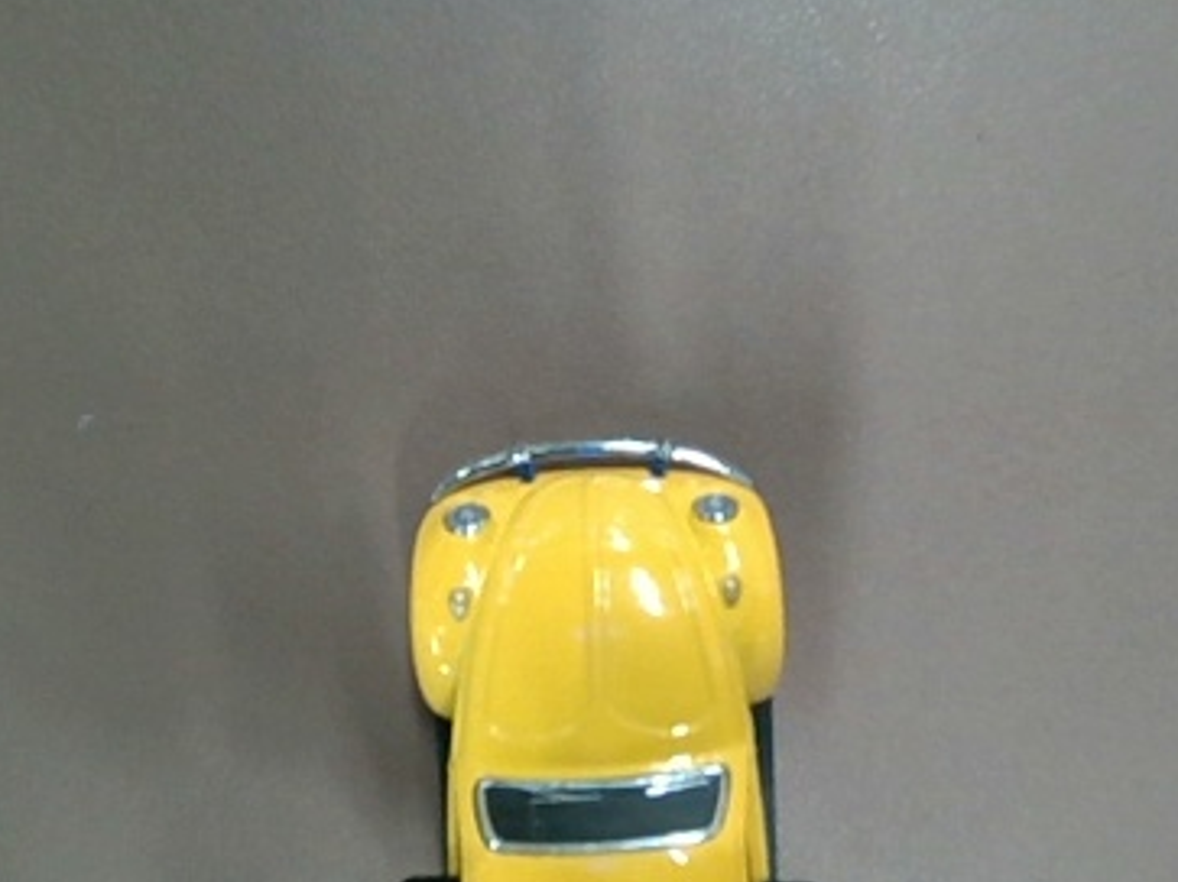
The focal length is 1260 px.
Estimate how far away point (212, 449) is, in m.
0.164
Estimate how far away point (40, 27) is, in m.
0.156
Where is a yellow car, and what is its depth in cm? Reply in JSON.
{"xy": [595, 582], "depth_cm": 14.3}
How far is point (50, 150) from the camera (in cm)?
15.8
